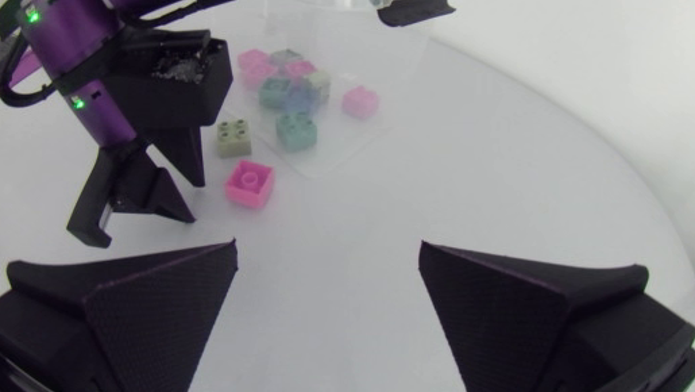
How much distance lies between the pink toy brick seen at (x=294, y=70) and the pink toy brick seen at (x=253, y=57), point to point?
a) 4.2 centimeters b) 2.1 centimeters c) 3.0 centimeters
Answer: a
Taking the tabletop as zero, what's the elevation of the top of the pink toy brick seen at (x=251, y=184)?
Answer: 2.4 centimeters
